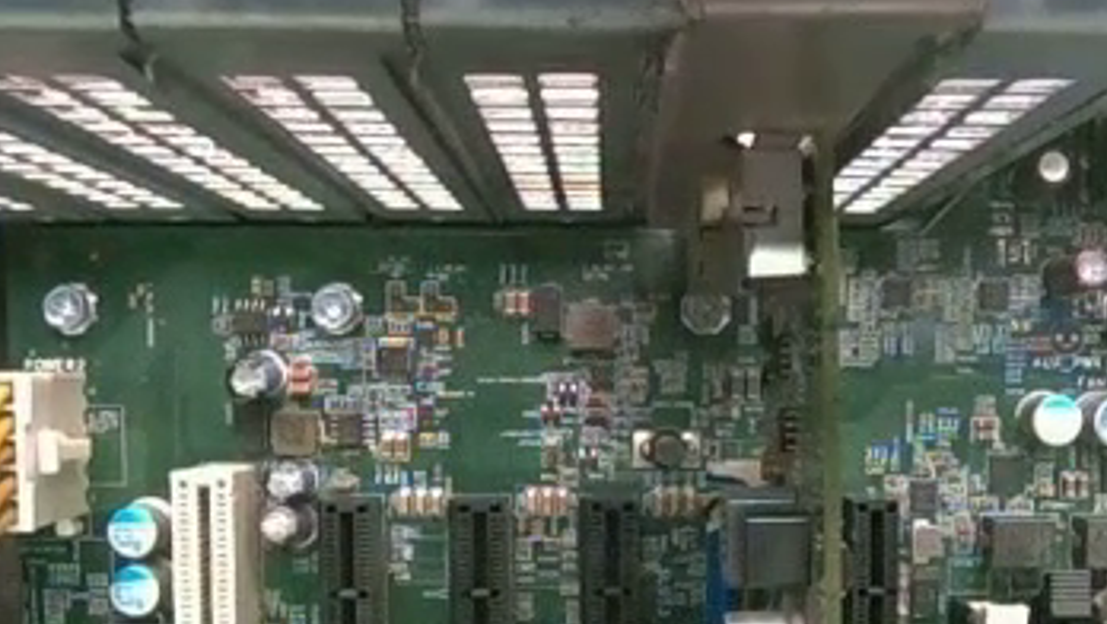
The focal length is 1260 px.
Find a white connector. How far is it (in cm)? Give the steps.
Position in the image: (49, 402)
Endpoints: (17, 370), (17, 530)
Span in the image = 530 − 370 = 160 px
Real span ≈ 2.3 cm
Depth = focal length × real span ÷ span in the image = 1260 × 2.3 ÷ 160 = 18.1 cm
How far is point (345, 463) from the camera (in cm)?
20.1
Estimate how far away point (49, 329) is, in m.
0.198
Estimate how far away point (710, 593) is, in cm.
20.1
